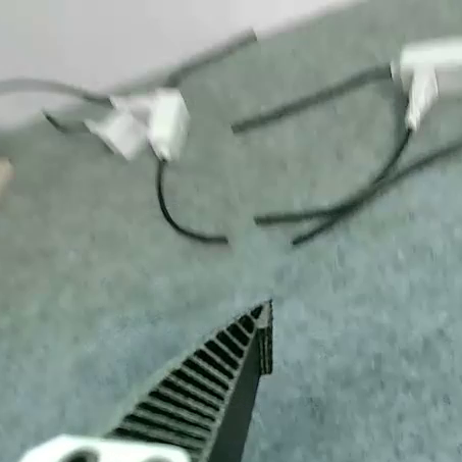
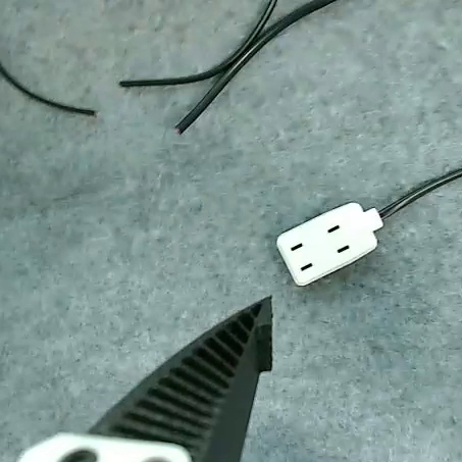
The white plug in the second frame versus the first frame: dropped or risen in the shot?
Dropped.
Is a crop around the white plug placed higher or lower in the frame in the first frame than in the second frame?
Higher.
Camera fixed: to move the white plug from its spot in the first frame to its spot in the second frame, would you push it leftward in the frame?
No.
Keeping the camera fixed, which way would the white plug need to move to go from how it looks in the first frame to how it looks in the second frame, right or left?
Right.
